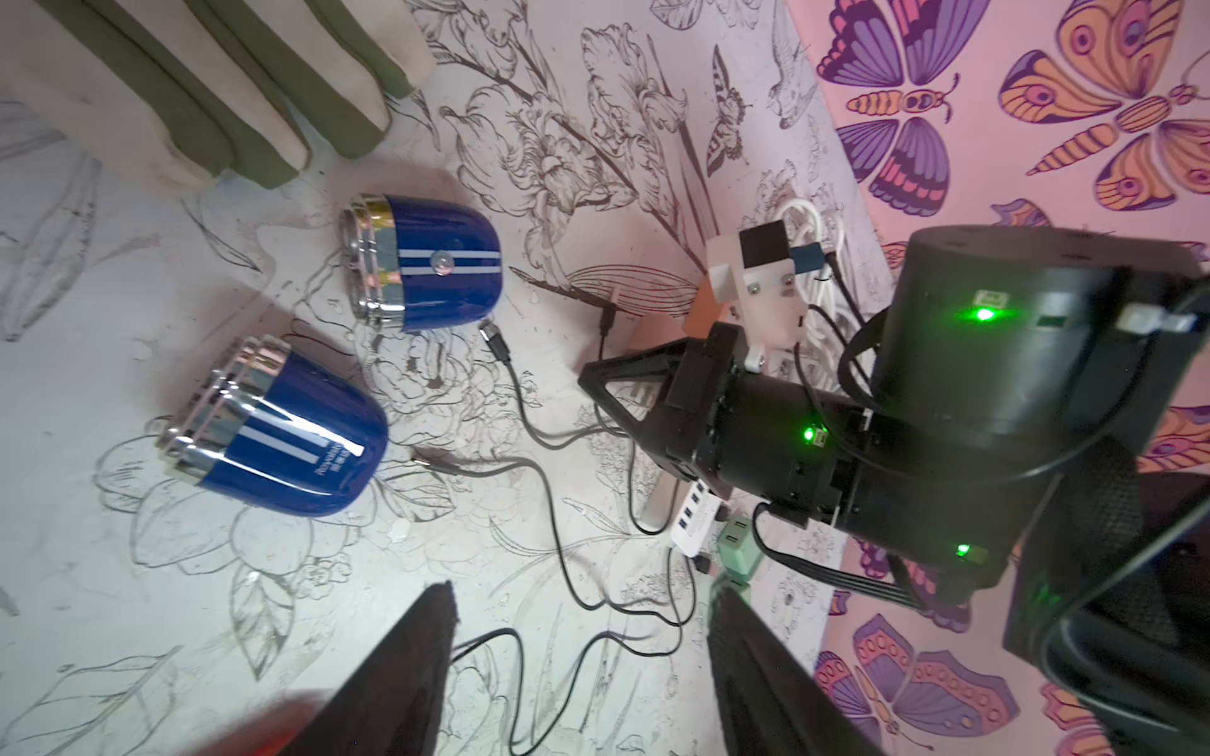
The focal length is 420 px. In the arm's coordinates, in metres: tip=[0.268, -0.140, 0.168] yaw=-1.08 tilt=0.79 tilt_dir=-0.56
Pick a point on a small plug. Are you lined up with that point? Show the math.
Small plug: at (489, 332)
Spot straight below the gripper: (377, 450)
Offset right in the image ≈ 0.063 m
Offset up in the image ≈ 0.054 m
Image right, in the arm's axes = (cos(yaw), sin(yaw)) = (cos(-1.08), sin(-1.08)) = (0.471, -0.882)
Image up, in the arm's axes = (-sin(yaw), cos(yaw)) = (0.882, 0.471)
Move = offset right · image right + offset up · image up = 0.063 · (0.471, -0.882) + 0.054 · (0.882, 0.471) = (0.077, -0.030) m
Target = tip + move = (0.268, -0.140) + (0.077, -0.030) = (0.345, -0.170) m
Distance to move = √(0.077² + (-0.030)²) = 0.083 m
Lined up (within 0.02 m)? 0.083 ≥ 0.02, so no
